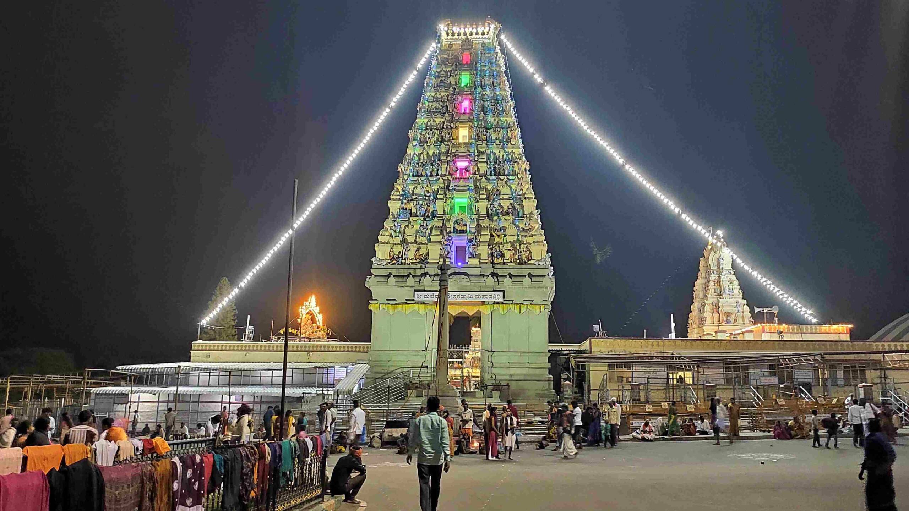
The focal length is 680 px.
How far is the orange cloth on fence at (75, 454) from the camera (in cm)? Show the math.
Endpoints: (63, 454), (92, 454)
Real span ≈ 34.3 cm
Apparent span = 92 − 63 = 29 px
Depth = focal length × real span ÷ apparent span = 680 × 34.3 ÷ 29 = 804.3 cm
